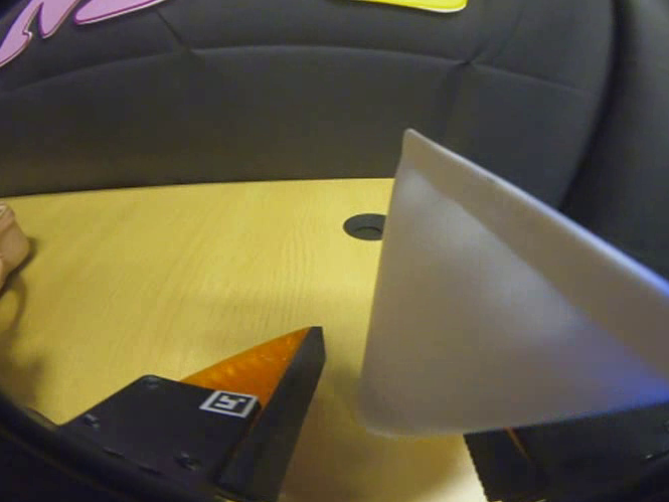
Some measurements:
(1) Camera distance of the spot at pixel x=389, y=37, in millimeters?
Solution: I'd say 243 millimeters.
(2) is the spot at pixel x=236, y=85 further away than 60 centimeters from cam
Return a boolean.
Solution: false
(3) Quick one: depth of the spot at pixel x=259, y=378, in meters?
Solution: Close to 0.101 meters.
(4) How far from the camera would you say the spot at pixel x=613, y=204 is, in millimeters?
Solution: About 360 millimeters from the camera.
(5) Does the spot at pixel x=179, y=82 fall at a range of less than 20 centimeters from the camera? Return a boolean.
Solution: false
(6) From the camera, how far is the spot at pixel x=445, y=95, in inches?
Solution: It's about 11.9 inches away.
